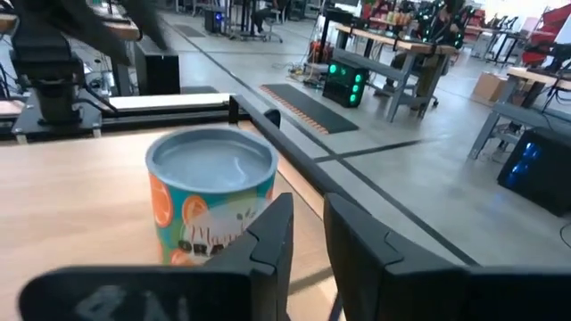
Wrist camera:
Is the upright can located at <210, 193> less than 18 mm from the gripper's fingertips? nope
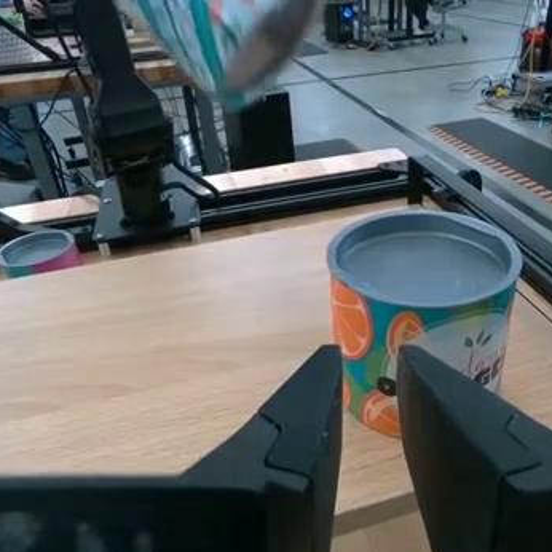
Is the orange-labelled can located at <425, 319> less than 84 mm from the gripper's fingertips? yep
